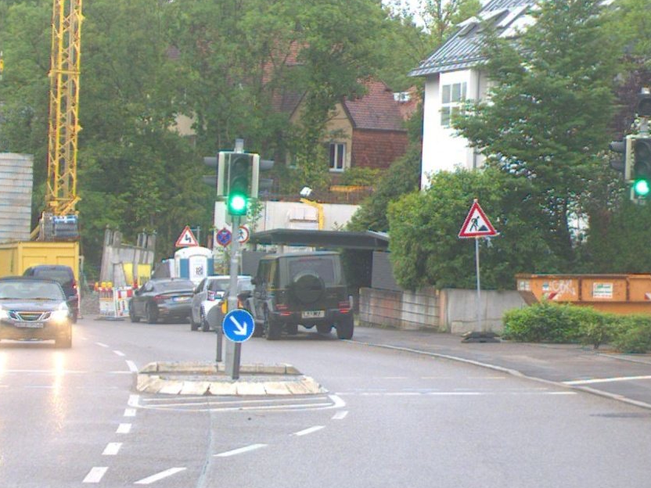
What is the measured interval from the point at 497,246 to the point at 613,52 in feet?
18.5

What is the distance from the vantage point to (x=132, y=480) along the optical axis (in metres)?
19.2

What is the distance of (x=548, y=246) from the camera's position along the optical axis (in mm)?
63906

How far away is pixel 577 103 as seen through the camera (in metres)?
64.1

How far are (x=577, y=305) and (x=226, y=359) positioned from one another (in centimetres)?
1735

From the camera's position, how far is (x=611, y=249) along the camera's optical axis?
6639cm

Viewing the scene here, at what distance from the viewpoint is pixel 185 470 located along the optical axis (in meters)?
20.2

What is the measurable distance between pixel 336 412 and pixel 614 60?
3823 cm

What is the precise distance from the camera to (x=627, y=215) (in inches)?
2564

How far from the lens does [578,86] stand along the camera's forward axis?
2517 inches

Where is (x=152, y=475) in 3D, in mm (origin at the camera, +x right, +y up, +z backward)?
(-1289, -1709, -19920)

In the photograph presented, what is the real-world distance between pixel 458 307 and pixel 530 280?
202cm

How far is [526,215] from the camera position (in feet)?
211

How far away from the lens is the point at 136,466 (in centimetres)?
2083

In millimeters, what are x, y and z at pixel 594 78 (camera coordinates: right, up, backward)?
(6421, 3930, -64181)

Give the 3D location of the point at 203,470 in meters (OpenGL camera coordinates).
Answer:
(-0.93, -1.70, -20.24)
